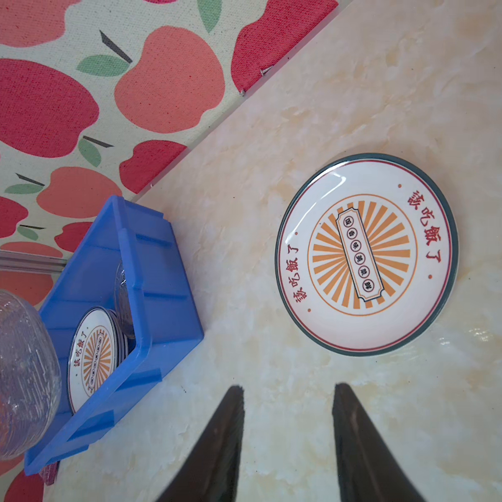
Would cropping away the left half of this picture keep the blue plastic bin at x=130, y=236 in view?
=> no
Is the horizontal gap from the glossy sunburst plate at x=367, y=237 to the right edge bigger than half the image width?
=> no
